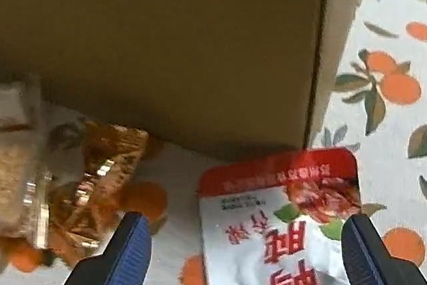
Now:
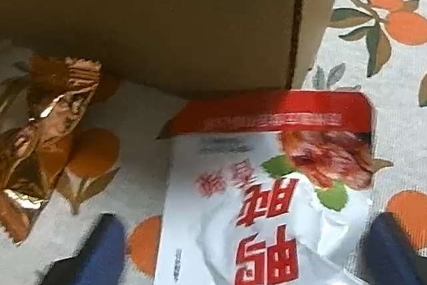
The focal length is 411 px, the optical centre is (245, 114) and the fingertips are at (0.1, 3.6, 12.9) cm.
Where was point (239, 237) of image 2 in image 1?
[269, 272]
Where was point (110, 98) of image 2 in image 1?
[154, 158]
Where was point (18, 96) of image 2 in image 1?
[72, 152]
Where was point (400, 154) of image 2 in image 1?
[392, 198]
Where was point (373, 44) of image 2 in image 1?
[370, 105]
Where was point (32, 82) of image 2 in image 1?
[85, 142]
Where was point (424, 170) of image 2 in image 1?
[411, 211]
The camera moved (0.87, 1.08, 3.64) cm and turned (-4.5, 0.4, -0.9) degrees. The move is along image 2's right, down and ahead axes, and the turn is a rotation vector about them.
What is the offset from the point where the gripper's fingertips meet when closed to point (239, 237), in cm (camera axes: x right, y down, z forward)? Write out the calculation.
Match in image 1: (269, 272)
Lens distortion: too large to triangulate
Depth by eye: about 11.2 cm
Right of the camera = (x - centre x) * depth / focal length = (239 - 245) * 11.2 / 411 = -0.2 cm
Down from the camera = (y - centre y) * depth / focal length = (237 - 114) * 11.2 / 411 = 3.4 cm
From the fingertips = (right, down, depth) - fingertips = (-0.2, 3.4, 11.2) - (0.1, 3.6, 12.9) = (-0.3, -0.2, -1.7) cm
If I closed now, would that point be between the fingertips? yes
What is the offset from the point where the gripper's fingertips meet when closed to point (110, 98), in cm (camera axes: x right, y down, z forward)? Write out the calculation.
Match in image 1: (154, 158)
Lens distortion: too large to triangulate
Depth by eye: about 15.5 cm
Right of the camera: about -5.3 cm
Down from the camera: about -0.6 cm
From the fingertips = (right, down, depth) - fingertips = (-5.3, -0.6, 15.5) - (0.1, 3.6, 12.9) = (-5.4, -4.2, 2.6) cm
If I closed now, would that point be between the fingertips? no
